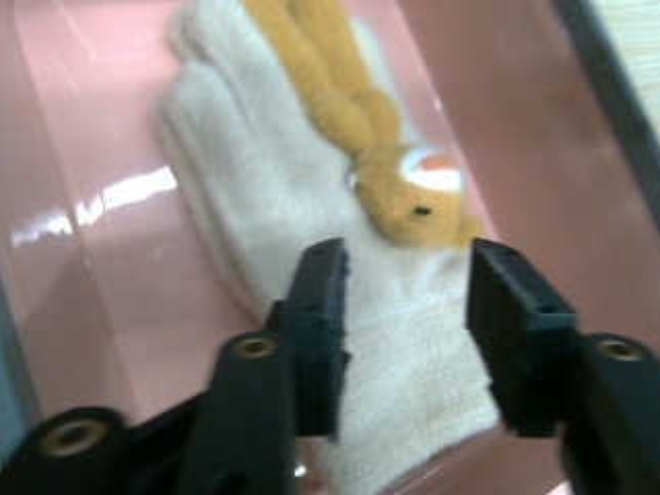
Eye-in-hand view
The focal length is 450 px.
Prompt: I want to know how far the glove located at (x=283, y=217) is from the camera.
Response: I'd say 0.146 meters.

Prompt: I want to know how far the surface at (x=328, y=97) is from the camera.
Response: I'd say 0.167 meters.

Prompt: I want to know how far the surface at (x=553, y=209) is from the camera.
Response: I'd say 0.187 meters.

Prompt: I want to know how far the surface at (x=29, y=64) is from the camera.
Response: I'd say 0.179 meters.

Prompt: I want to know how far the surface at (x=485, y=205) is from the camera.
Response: I'd say 0.223 meters.

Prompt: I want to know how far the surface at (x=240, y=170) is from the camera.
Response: I'd say 0.149 meters.

